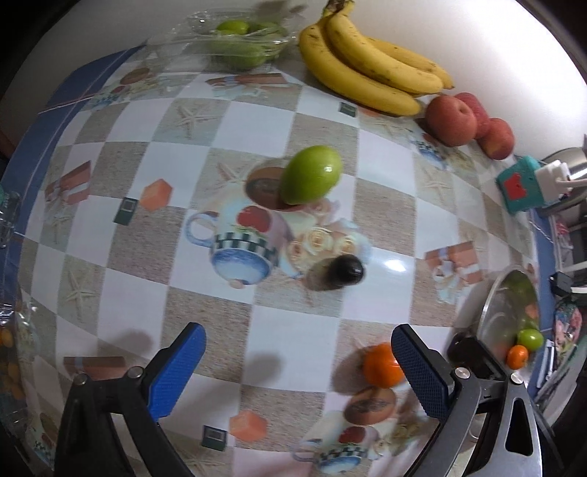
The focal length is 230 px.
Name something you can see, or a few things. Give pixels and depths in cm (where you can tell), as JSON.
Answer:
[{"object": "dark cherry", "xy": [346, 270], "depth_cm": 15.3}, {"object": "teal box", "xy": [521, 189]}, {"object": "steel bowl", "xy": [491, 312]}, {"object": "green fruit", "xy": [311, 176], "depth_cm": 15.0}, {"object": "orange", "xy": [380, 365], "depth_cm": 14.0}]

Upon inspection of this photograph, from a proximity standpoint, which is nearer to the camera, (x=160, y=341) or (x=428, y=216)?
(x=160, y=341)

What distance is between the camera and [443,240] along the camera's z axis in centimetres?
19.8

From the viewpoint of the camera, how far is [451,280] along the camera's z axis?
0.193 meters

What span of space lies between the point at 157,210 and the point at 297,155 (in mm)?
121

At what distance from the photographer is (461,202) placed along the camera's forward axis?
0.215 meters

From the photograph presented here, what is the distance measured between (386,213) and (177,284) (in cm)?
18.5

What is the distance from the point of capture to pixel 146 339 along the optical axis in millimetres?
139

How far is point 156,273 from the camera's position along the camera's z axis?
15.0 centimetres

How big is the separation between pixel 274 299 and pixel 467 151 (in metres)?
0.354

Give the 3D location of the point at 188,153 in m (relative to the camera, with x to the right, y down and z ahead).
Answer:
(-0.097, -0.094, 0.169)

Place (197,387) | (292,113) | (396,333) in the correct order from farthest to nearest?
(292,113)
(197,387)
(396,333)

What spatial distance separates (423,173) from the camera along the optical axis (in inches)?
8.22

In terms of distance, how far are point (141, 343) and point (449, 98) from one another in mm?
424

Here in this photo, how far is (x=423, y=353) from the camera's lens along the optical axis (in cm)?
7.9

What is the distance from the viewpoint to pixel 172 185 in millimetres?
163

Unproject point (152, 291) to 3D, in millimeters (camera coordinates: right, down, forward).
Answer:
(-112, 26, 147)

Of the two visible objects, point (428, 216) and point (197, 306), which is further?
point (428, 216)
